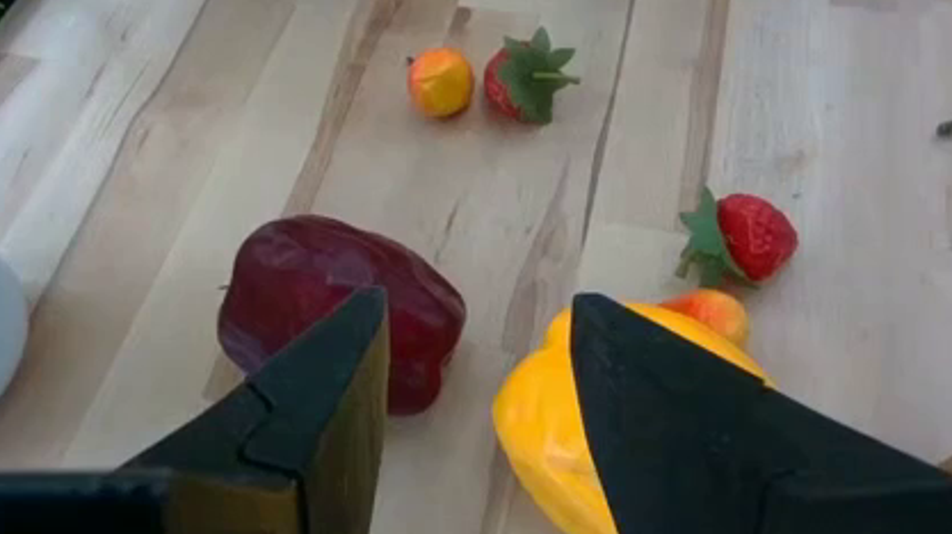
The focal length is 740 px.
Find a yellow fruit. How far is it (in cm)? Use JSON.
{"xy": [439, 81], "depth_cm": 32.7}
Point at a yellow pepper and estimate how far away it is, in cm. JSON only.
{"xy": [535, 405], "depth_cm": 20.9}
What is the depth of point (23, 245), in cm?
34.4
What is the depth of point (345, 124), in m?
0.351
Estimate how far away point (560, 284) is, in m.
0.290
